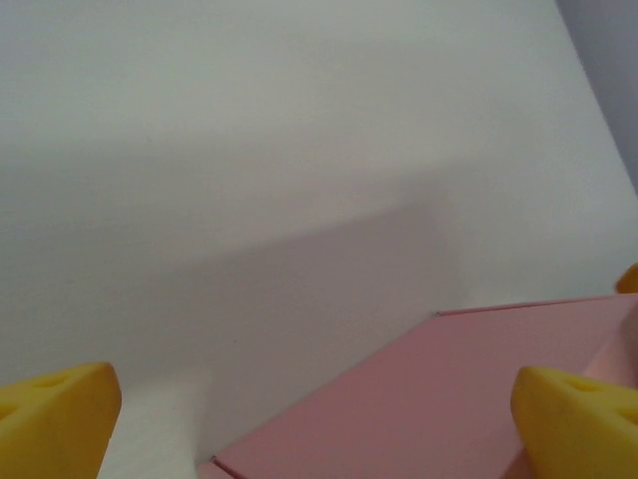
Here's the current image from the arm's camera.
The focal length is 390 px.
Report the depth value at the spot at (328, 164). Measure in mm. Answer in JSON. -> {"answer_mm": 217}
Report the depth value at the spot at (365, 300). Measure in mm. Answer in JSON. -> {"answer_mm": 207}
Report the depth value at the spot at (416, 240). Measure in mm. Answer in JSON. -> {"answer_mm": 241}
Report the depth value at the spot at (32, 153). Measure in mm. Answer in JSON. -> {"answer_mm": 139}
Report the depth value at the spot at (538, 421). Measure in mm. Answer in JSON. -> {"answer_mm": 84}
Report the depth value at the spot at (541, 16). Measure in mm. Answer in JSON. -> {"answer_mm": 476}
